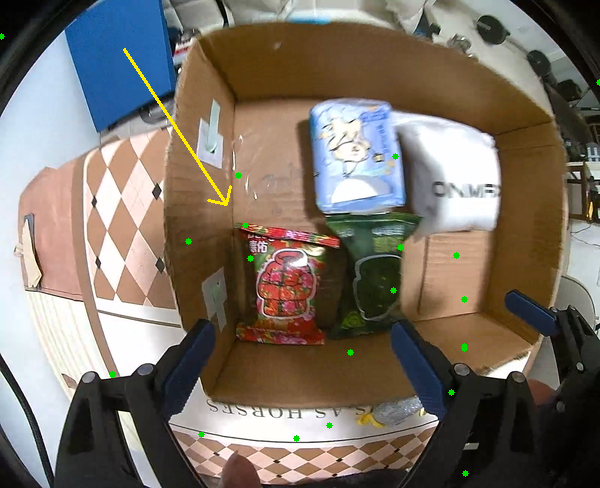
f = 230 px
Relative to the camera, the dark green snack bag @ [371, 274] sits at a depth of 18.6 centimetres.
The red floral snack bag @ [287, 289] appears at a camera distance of 19.8 centimetres.
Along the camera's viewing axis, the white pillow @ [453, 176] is 15.3 centimetres out.
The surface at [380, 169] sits 16.5 centimetres from the camera.
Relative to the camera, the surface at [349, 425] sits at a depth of 25.5 centimetres.
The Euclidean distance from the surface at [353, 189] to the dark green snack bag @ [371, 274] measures 7.1 centimetres.
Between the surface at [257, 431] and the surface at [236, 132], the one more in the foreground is the surface at [236, 132].
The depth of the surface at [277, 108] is 18.2 centimetres.
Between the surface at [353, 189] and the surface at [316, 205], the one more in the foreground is the surface at [353, 189].
